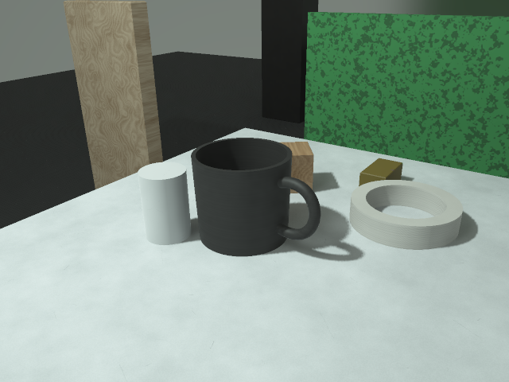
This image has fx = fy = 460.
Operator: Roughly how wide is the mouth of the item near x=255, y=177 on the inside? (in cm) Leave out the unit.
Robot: 8.3
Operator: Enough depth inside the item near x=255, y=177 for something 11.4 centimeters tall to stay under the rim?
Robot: No
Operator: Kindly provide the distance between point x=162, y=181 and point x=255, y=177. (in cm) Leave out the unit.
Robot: 8.5
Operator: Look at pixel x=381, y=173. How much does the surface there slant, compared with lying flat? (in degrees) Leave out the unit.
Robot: 2
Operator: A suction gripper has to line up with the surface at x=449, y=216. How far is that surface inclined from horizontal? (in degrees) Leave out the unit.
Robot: 0
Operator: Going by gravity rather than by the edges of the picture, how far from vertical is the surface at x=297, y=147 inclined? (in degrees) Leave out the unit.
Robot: 90
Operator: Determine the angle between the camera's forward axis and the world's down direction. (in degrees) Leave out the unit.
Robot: 66
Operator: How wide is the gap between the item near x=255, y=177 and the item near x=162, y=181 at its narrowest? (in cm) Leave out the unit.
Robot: 0.7
